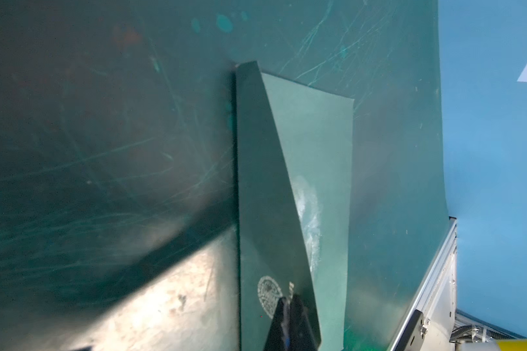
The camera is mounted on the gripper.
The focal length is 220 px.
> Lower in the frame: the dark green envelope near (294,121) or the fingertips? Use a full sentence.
The fingertips are lower in the frame.
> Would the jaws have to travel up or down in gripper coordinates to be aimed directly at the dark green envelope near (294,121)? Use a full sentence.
For pointing at the dark green envelope near (294,121), the required vertical shift in the gripper's frame is up.
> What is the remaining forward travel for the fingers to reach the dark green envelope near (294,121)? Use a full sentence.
The axial distance from the jaws to the dark green envelope near (294,121) is 3 inches.
